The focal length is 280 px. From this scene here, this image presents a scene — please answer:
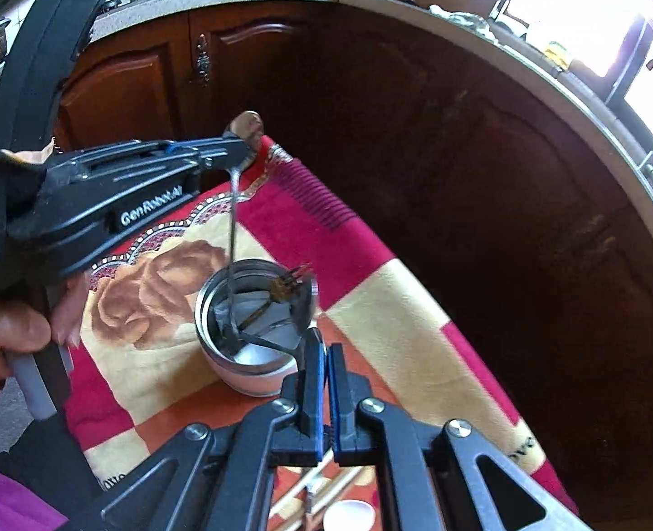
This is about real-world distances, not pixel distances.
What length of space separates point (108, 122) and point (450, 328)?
762 mm

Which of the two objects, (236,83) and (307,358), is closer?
(307,358)

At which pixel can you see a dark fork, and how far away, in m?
[287,281], 0.194 m

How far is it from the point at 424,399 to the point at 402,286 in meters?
0.131

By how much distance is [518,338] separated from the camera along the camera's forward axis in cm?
58.0

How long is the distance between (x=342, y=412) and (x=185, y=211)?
0.391m

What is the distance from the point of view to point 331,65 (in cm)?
66.0

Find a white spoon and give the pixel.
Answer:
(346, 524)

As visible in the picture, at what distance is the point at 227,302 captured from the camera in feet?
0.659

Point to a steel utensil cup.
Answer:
(242, 377)

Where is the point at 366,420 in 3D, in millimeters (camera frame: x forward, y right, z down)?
(73, 12, 46)

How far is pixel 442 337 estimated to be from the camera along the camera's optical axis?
10.85 inches

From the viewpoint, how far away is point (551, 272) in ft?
1.476

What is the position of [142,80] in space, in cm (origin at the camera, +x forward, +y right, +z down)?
(40.9, -40.0, -41.7)

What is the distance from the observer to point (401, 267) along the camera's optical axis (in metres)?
0.310

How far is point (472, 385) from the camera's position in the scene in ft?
0.833

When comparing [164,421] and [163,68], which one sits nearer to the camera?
[164,421]

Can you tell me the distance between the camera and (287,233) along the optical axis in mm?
342

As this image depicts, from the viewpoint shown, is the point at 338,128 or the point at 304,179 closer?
the point at 304,179

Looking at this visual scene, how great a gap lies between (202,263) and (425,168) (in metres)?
0.553
